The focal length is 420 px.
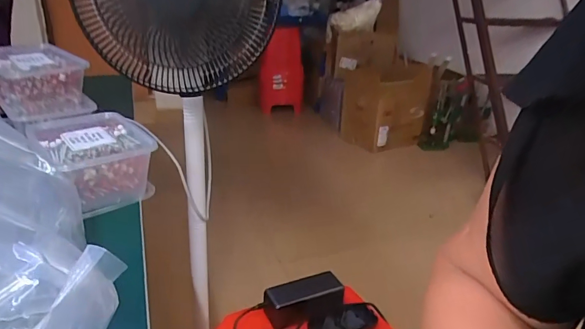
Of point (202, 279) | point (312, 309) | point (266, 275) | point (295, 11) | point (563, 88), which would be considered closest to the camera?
point (563, 88)

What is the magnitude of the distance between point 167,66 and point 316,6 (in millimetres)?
2090

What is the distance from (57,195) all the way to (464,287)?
349 mm

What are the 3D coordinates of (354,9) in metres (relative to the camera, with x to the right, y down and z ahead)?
(0.348, -0.866, 2.366)

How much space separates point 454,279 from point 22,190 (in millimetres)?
345

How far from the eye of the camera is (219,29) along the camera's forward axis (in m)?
1.029

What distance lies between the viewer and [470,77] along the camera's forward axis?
2570mm

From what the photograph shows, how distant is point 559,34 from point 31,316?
34.9 cm

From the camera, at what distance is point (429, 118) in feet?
8.313

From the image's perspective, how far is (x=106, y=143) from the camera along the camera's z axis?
1.593ft

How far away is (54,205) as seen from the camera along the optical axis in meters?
0.356

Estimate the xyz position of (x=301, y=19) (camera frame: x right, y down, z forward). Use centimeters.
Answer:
(5.0, -85.6, 248.5)

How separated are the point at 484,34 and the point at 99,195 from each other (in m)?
2.604

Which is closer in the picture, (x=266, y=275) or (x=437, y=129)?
(x=266, y=275)

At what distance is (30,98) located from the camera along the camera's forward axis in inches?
23.14

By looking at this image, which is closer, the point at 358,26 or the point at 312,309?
the point at 312,309

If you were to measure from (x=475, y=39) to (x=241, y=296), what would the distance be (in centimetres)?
201.0

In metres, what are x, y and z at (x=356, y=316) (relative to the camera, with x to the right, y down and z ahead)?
(0.105, 0.249, 0.685)

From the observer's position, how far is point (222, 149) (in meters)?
1.917

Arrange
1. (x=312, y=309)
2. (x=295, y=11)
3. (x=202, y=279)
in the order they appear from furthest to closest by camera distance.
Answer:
(x=295, y=11)
(x=202, y=279)
(x=312, y=309)

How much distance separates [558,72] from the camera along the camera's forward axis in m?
0.252

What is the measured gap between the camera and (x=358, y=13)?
2439 mm

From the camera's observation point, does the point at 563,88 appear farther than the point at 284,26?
No
